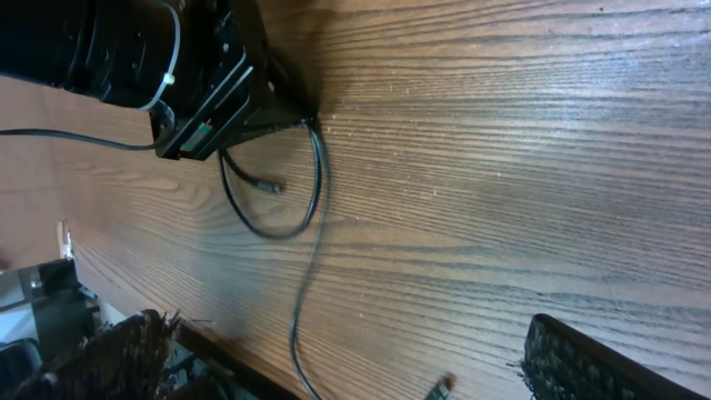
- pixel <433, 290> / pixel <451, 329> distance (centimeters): 3.0
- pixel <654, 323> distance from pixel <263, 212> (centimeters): 29.7
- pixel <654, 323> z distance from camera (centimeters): 18.2
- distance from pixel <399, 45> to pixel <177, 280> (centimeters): 42.4
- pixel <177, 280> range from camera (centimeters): 48.6
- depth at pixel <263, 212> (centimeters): 35.0
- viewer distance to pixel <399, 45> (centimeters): 23.6
